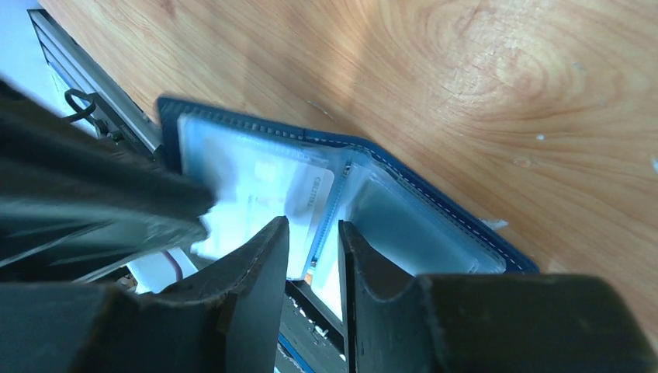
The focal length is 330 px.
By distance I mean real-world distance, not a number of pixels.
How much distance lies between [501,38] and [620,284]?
0.075m

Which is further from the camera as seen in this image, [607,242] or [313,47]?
[313,47]

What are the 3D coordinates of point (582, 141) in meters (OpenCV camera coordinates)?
(0.066, -0.011, 0.085)

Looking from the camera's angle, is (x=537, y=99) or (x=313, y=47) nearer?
(x=537, y=99)

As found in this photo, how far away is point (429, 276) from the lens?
35mm

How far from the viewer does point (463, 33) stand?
0.094 meters

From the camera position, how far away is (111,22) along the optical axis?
27.5 centimetres

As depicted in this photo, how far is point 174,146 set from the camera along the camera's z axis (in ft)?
0.427

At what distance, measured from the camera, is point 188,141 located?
0.128m

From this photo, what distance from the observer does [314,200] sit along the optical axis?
0.466 ft

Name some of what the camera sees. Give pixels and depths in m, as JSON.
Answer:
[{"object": "pale credit card", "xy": [306, 195], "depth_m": 0.141}]

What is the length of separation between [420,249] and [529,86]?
0.211 ft

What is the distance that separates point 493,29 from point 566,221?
5.8cm

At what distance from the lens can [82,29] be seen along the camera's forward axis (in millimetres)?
339

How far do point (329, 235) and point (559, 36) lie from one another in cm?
11.1

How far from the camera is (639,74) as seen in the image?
0.073 meters

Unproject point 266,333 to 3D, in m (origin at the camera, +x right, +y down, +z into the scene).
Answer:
(-0.018, 0.045, 0.100)

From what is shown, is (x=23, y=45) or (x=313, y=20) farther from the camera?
(x=23, y=45)
